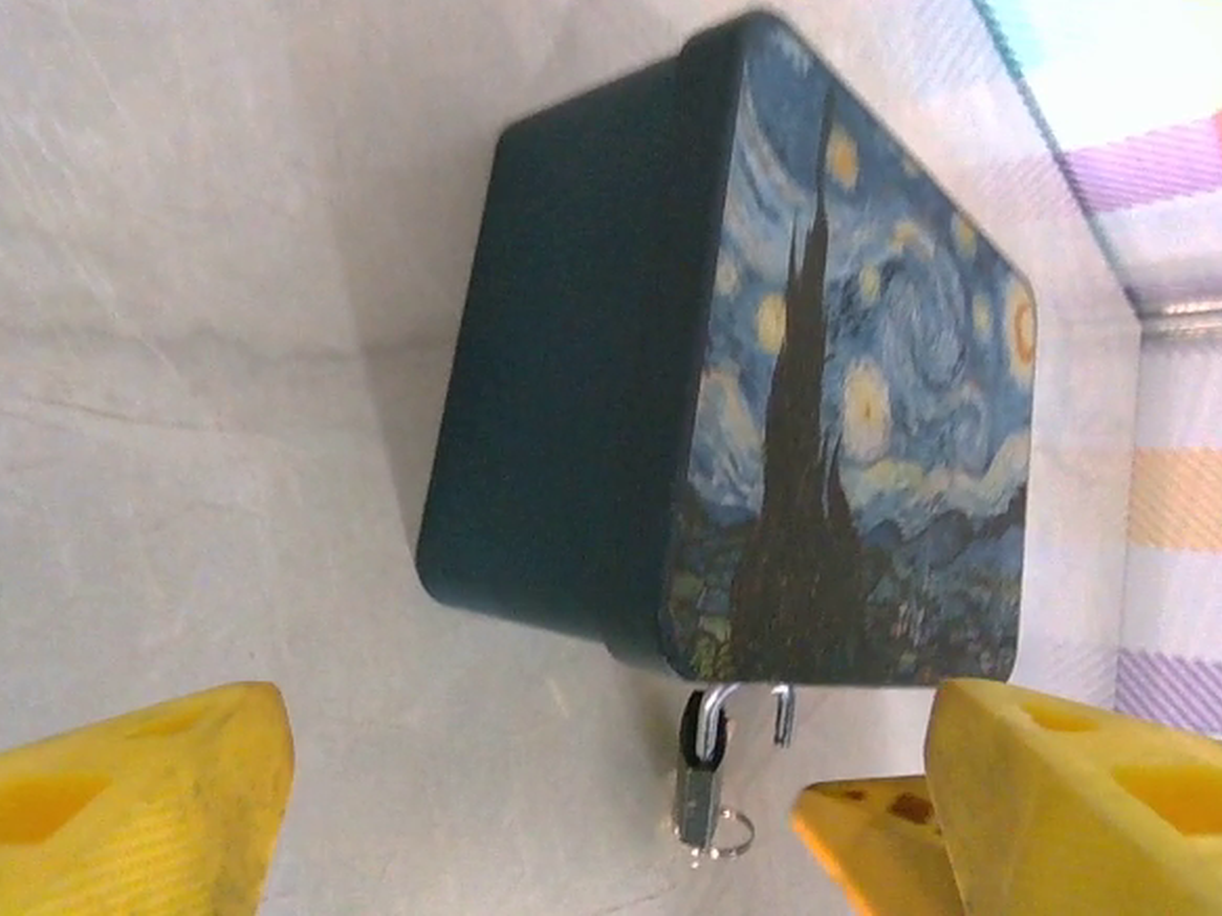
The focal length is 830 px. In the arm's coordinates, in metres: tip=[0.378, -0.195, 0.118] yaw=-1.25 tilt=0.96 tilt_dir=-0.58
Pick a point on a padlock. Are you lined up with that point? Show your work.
Padlock: at (694, 774)
Going straight down, the gripper lands at: (231, 629)
Offset right in the image ≈ 0.122 m
Offset up in the image ≈ -0.053 m
Image right, in the arm's axes = (cos(yaw), sin(yaw)) = (cos(-1.25), sin(-1.25)) = (0.315, -0.949)
Image up, in the arm's axes = (-sin(yaw), cos(yaw)) = (0.949, 0.315)
Move = offset right × image right + offset up × image up = 0.122 × (0.315, -0.949) + (-0.053) × (0.949, 0.315) = (-0.012, -0.132) m
Goal = tip + move = (0.378, -0.195) + (-0.012, -0.132) = (0.366, -0.327) m
Length of the move = √((-0.012)² + (-0.132)²) = 0.133 m
Lined up (within 0.02 m)? 0.133 ≥ 0.02, so no
